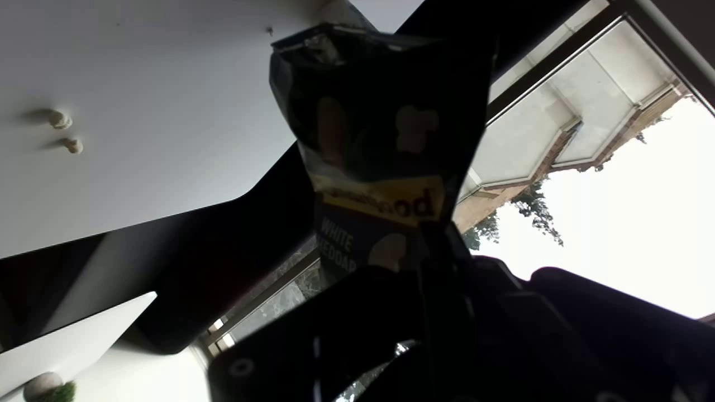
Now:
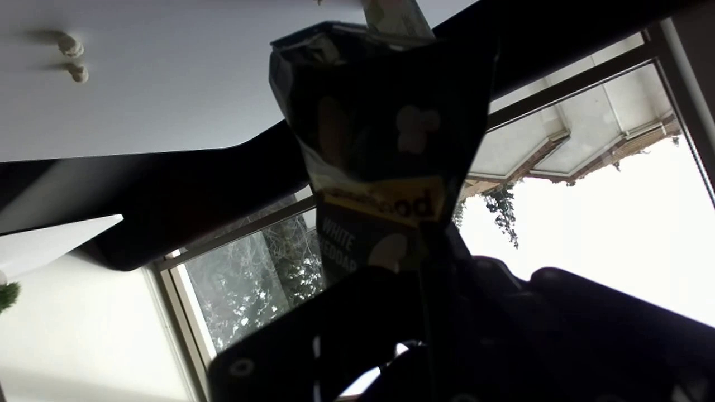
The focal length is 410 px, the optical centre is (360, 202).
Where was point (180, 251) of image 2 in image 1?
[222, 321]
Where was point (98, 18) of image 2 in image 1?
[78, 88]
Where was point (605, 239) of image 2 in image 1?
[648, 217]
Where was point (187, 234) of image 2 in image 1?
[224, 301]
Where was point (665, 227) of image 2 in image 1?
[708, 189]
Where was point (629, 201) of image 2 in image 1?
[661, 171]
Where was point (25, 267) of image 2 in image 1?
[79, 364]
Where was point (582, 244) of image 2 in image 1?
[626, 227]
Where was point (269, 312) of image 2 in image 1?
hidden
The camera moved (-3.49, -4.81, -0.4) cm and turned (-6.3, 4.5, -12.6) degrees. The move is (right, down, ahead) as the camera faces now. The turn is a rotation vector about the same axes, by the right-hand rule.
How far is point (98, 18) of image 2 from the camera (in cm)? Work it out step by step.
Same point in image 1: (78, 88)
Lens distortion: small
Without the rotation = (78, 88) rotated by (6.3, -4.5, 12.6) degrees = (54, -41)
Disparity in y = -41 − 18 = -59 px
Pixels from centre = -41 − 202 = -243 px
Depth = (focal length × move down − pixels from centre × move ahead) / disparity = (410 × (-4.81) − (-243) × (-0.4)) / (-59) = (-1972.1 − 97.2) / (-59) = -2069.3 / (-59) = 35.1 cm
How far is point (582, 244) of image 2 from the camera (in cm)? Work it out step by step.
Same point in image 1: (626, 227)
Lens distortion: small
Without the rotation = (626, 227) rotated by (6.3, -4.5, 12.6) degrees = (574, 233)
Disparity in y = 233 − 244 = -11 px
Pixels from centre = 233 − 202 = 31 px
Depth = (focal length × move down − pixels from centre × move ahead) / disparity = (410 × (-4.81) − 31 × (-0.4)) / (-11) = (-1972.1 − (-12.4)) / (-11) = -1959.7 / (-11) = 178.2 cm
